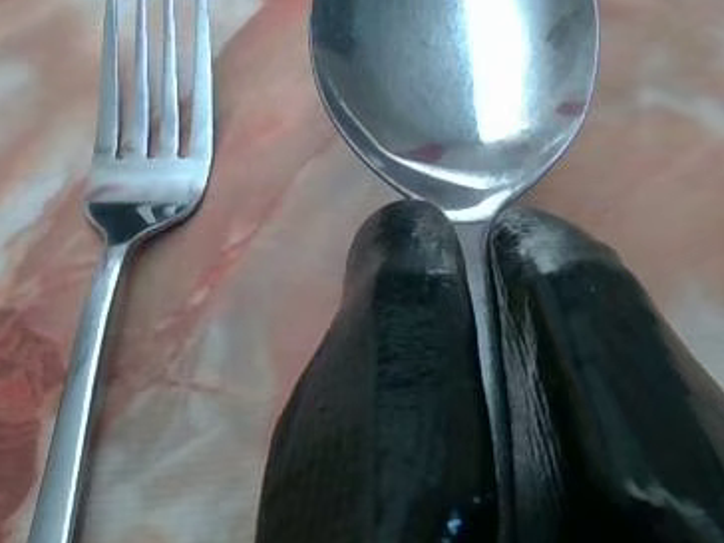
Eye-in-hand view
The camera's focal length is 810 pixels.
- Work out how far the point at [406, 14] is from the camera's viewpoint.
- 12.1 centimeters
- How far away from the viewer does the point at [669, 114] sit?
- 15.6 centimeters
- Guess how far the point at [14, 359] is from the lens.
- 13.7 centimeters
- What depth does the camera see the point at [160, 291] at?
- 14.1 centimeters
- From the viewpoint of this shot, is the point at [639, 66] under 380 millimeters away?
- yes
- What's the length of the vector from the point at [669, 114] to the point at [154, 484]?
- 11.5 centimeters
